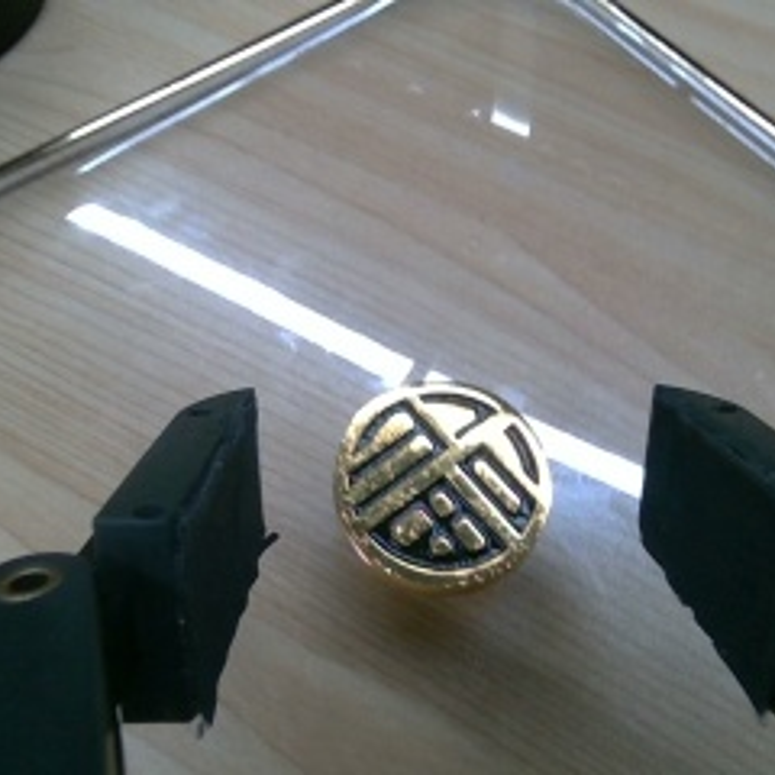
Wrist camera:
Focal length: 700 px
In camera coordinates, the round gold knob has a depth of 0.110 m.
The round gold knob is approximately 0.033 m in width.
